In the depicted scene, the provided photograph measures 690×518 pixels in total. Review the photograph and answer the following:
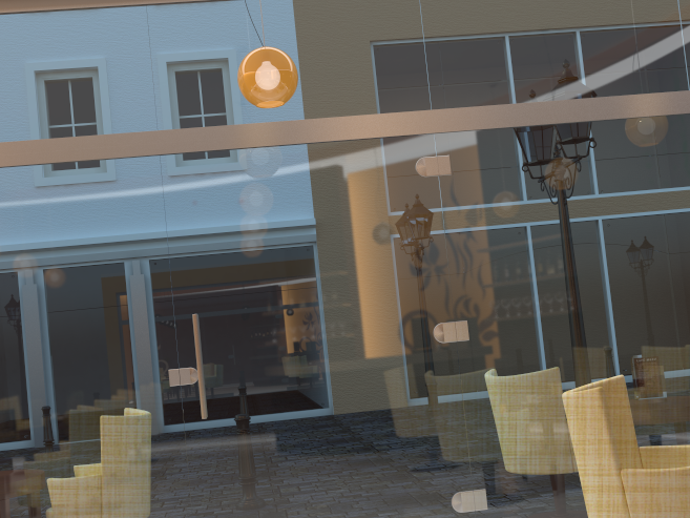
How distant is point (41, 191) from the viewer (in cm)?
536

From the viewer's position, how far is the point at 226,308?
5.41 metres

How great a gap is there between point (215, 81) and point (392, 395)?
2.13 meters

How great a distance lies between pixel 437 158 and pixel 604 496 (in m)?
2.44

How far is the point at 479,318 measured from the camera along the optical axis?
5.57m

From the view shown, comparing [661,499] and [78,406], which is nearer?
[661,499]

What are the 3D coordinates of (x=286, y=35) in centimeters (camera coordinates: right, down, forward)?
(-35, -134, 561)

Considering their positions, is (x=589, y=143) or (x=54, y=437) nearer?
(x=54, y=437)

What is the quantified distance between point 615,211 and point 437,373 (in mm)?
1488

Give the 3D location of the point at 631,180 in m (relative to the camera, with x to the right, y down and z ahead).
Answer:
(1.76, -0.48, 5.76)

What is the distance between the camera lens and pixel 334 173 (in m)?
5.56

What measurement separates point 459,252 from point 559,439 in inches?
49.8

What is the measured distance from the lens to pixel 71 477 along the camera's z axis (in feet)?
17.1

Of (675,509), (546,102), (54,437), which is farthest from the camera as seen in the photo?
(546,102)

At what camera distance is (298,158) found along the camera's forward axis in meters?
5.54

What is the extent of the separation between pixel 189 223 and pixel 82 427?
1.32m

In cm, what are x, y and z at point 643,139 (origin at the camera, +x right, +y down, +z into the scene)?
(184, -74, 579)

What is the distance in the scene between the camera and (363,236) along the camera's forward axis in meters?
5.54

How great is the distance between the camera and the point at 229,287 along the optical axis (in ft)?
17.8

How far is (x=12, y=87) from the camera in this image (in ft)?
17.7

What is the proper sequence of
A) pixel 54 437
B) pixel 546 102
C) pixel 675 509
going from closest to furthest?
pixel 675 509, pixel 54 437, pixel 546 102

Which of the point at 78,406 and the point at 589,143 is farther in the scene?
the point at 589,143

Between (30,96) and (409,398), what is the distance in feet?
9.25
